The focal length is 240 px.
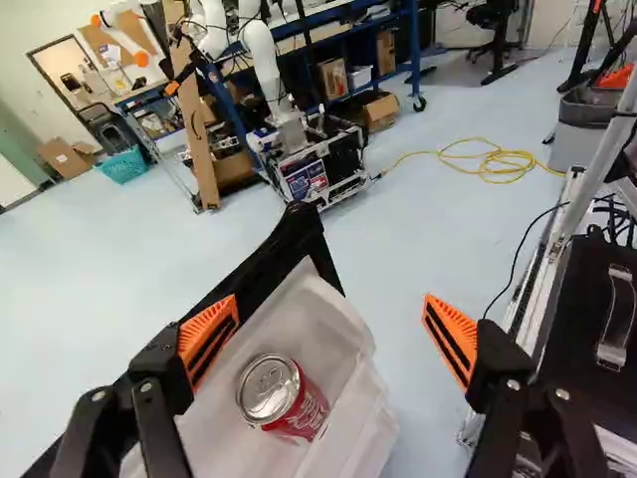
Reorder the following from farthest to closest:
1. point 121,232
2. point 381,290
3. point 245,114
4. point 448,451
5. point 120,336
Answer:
point 121,232 → point 245,114 → point 120,336 → point 381,290 → point 448,451

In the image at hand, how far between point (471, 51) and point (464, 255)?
3.973 metres

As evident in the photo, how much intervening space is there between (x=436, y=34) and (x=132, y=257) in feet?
17.357

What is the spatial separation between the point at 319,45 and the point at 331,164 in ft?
3.491

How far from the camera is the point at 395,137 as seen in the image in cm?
213.1

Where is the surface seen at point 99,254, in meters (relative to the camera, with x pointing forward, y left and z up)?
(2.004, 1.959, -0.049)

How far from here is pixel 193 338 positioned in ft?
0.426

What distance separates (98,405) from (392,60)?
9.199 feet

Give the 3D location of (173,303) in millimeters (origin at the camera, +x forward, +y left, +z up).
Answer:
(1351, 880, -311)

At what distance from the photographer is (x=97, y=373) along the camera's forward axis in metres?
1.131

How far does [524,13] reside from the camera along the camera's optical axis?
9.568 feet

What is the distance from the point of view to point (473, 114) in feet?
6.900

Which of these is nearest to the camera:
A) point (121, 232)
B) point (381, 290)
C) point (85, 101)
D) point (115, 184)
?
point (381, 290)

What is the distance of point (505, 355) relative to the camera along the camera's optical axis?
112 millimetres

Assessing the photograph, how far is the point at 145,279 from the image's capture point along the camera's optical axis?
158.5 cm

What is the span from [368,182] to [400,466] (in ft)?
4.674

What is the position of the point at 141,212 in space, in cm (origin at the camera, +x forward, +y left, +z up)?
(238.9, 188.3, 36.5)

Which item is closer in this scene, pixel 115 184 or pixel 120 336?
pixel 120 336

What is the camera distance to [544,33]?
2.942m

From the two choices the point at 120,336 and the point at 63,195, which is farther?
the point at 63,195

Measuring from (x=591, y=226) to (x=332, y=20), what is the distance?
2.148 m

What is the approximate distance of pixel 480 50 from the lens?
10.697ft

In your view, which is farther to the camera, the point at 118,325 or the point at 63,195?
the point at 63,195
